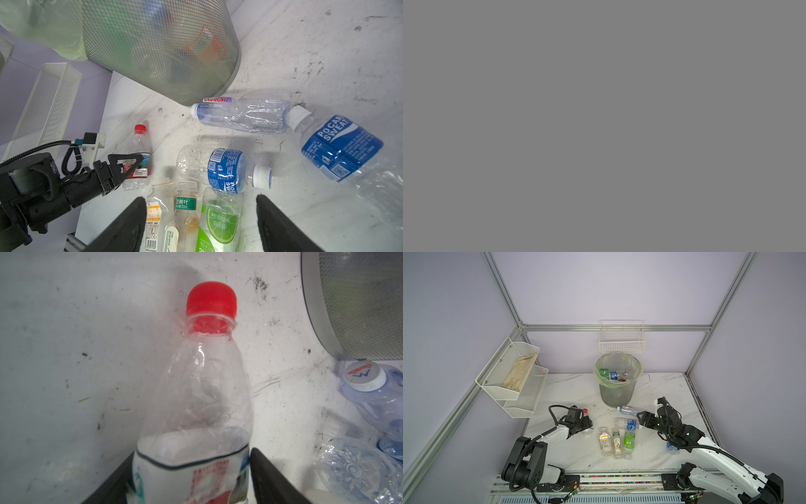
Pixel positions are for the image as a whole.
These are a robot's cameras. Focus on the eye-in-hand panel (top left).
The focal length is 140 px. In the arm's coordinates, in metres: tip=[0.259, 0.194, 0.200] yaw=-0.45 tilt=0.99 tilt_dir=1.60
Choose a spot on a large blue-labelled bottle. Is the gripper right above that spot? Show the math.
Large blue-labelled bottle: pixel (338, 148)
Going straight down, the gripper lands at: (255, 190)
Error right in the picture ≈ 0.097 m
Error up in the picture ≈ 0.041 m
Picture right, in the arm's axes = (cos(yaw), sin(yaw)) = (cos(-0.45), sin(-0.45)) = (0.900, -0.435)
Picture up, in the arm's axes = (-sin(yaw), cos(yaw)) = (0.435, 0.900)
Move = error right × picture right + error up × picture up = 0.097 × (0.900, -0.435) + 0.041 × (0.435, 0.900) = (0.105, -0.005) m
New position = tip + move = (0.259, 0.194) + (0.105, -0.005) = (0.364, 0.189) m
Distance to move = √(0.105² + (-0.005)²) = 0.105 m
Lined up (within 0.02 m)? 0.105 ≥ 0.02, so no
